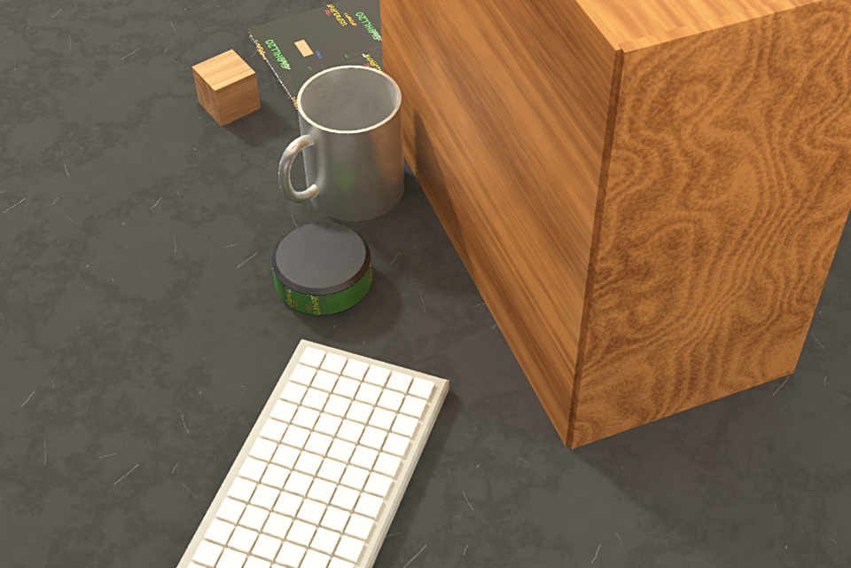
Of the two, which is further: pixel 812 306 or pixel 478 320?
pixel 478 320

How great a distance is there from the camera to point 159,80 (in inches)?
49.96

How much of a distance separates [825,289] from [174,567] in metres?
0.592

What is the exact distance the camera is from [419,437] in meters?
0.955

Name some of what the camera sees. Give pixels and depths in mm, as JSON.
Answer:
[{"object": "can", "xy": [322, 268], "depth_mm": 1045}]

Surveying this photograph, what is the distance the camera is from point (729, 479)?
3.092 feet

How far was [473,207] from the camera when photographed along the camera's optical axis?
39.99 inches

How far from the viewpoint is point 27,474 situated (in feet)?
3.131

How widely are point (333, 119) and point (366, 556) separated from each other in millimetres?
439

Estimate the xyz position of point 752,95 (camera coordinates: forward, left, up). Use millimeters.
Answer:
(740, -196, 113)

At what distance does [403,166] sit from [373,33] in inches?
8.90

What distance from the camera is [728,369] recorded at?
0.966 m

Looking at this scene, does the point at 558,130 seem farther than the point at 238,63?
No

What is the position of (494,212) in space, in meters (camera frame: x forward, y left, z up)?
(0.967, -0.054, 0.056)

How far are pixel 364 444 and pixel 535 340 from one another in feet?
0.508

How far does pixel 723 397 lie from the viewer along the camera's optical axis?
994mm

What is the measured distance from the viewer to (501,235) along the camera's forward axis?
967 millimetres

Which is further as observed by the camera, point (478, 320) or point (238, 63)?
point (238, 63)
